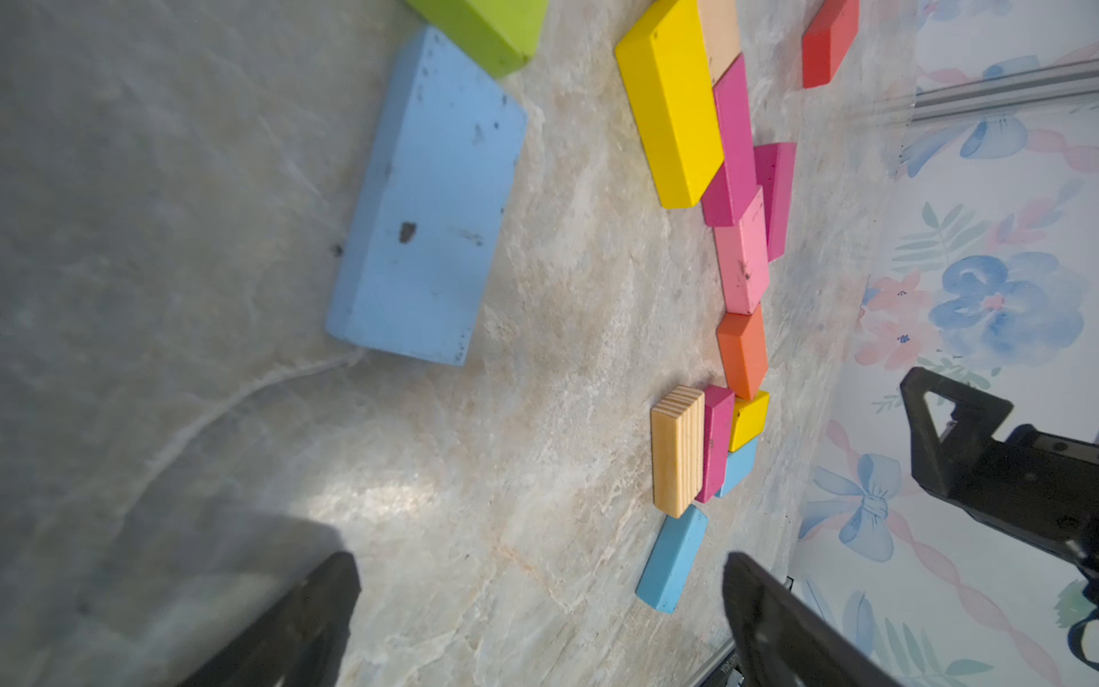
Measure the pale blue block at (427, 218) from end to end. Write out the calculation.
Physical size ≈ 5.8 cm
Edges: (391, 352), (470, 59)
Size in pixels = √((470 − 391)² + (352 − 59)²) = 303 px
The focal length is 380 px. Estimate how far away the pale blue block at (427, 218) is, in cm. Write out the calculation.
Depth = focal length × physical size ÷ size in pixels = 380 × 5.8 ÷ 303 = 7.3 cm
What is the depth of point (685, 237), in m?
0.177
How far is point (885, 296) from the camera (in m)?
0.574
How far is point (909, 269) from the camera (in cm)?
56.1
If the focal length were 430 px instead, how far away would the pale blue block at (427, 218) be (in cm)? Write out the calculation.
Depth = focal length × physical size ÷ size in pixels = 430 × 5.8 ÷ 303 = 8.2 cm
